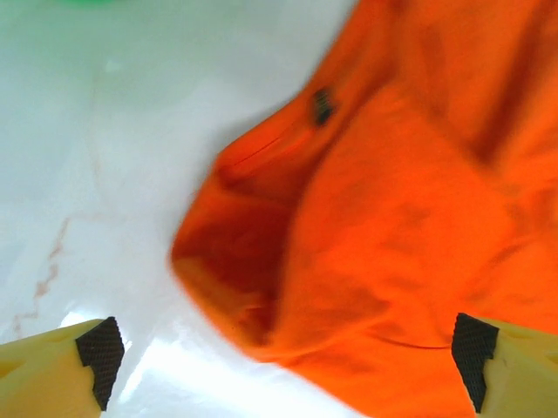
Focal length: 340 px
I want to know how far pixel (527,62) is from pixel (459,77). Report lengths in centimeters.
roughly 4.8 centimeters
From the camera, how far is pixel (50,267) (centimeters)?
roughly 18.7 centimeters
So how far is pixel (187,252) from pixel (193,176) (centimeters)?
roughly 4.4 centimeters
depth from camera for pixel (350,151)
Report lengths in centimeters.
roughly 19.5 centimeters
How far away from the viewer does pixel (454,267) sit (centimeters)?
roughly 22.1 centimeters
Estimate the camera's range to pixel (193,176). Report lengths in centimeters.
roughly 19.5 centimeters
